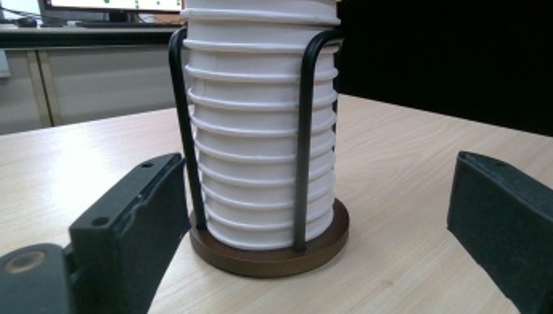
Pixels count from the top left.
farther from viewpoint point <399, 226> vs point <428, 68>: Point <428, 68>.
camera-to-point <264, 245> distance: 199 mm.
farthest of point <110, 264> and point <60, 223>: Point <60, 223>.
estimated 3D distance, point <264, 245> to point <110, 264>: 138 mm.
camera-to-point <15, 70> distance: 1170 mm.
